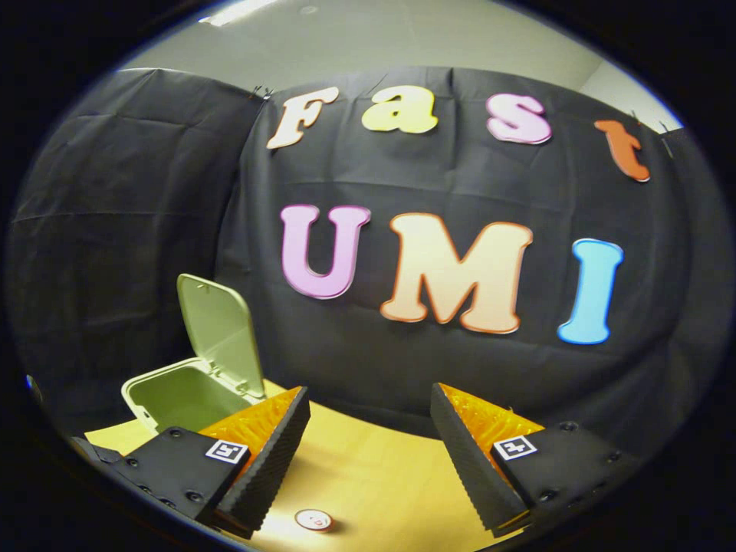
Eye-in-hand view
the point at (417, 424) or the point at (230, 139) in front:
the point at (417, 424)
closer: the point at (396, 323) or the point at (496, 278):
the point at (496, 278)
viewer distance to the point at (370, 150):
63.4 cm
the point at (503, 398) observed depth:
52.9 cm
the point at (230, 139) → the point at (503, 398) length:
149.2 cm
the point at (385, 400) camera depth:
64.8 cm
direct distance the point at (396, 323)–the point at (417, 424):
37.0 cm
